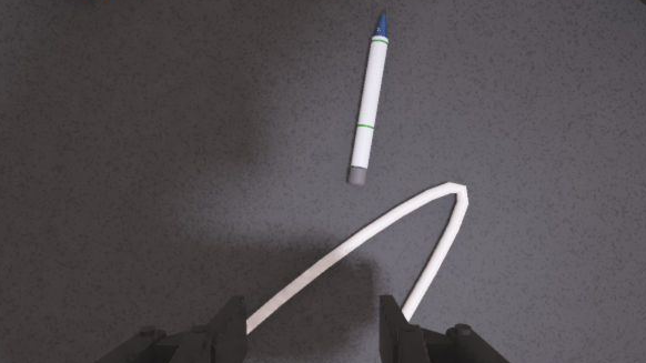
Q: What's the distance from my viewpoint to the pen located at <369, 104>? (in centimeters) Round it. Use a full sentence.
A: The range from the camera to the pen located at <369, 104> is 21 cm.
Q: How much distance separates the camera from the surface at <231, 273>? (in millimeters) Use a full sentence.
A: Looking through the camera, the surface at <231, 273> is about 208 mm away.
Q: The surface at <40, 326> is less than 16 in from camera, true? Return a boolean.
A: True
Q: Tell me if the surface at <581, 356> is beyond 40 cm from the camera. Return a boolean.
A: False
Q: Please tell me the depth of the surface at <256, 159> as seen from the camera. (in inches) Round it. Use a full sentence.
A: In this image, the depth of the surface at <256, 159> is roughly 8 in.
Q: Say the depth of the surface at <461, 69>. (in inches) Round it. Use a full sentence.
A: The distance from the camera to the surface at <461, 69> is 8 in.
